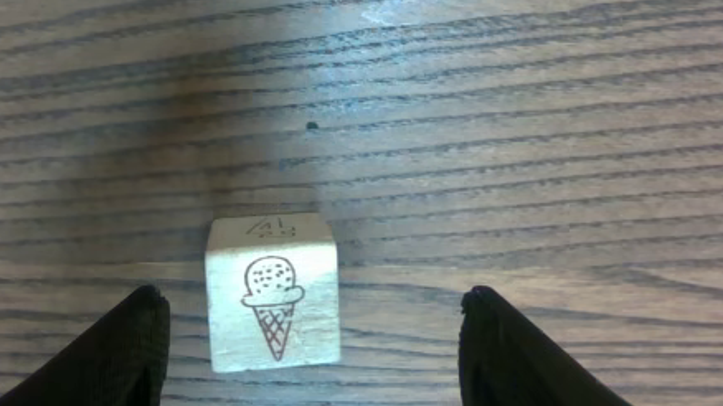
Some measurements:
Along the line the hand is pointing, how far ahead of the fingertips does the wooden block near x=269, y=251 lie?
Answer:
1.0 in more.
